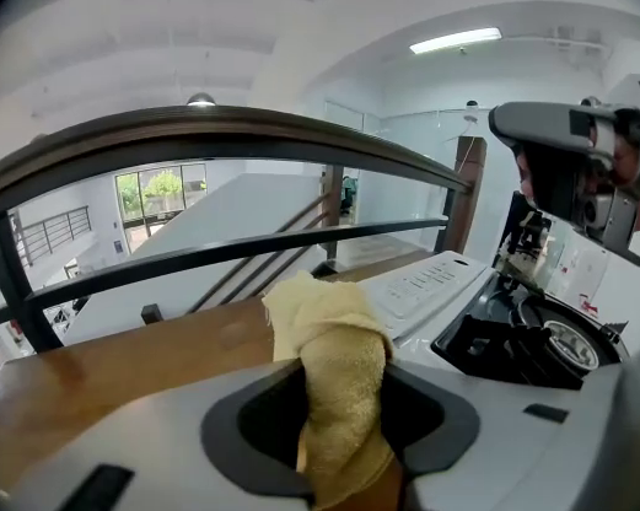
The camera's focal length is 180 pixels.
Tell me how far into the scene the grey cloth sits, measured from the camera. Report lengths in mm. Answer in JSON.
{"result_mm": null}
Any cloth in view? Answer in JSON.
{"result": true}
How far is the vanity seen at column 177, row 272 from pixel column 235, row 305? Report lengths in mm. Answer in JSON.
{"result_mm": null}
